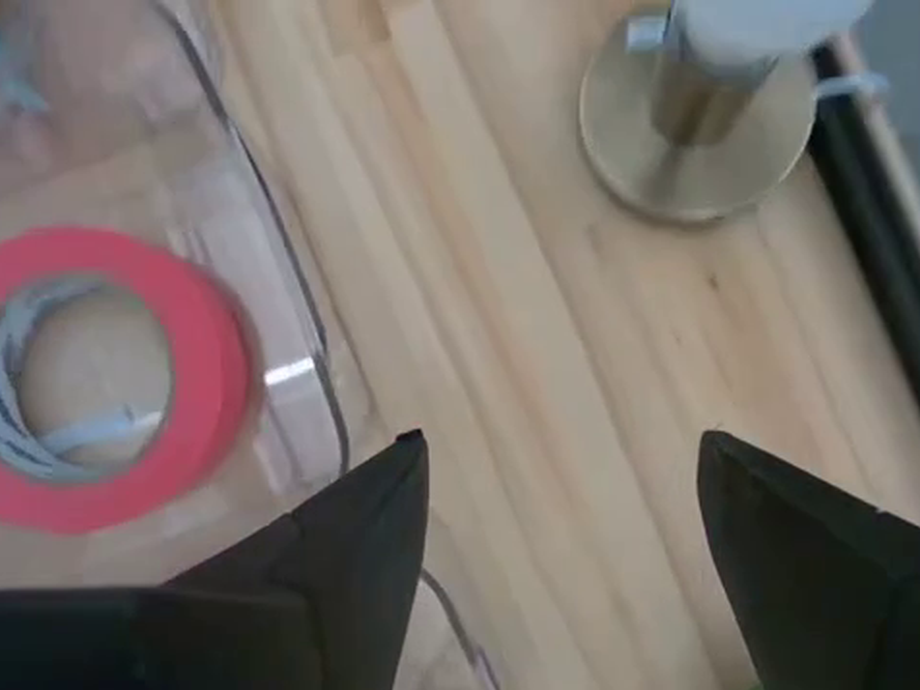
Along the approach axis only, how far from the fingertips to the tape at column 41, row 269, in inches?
5.6 inches

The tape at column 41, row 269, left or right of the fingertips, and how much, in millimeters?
left 196 millimeters

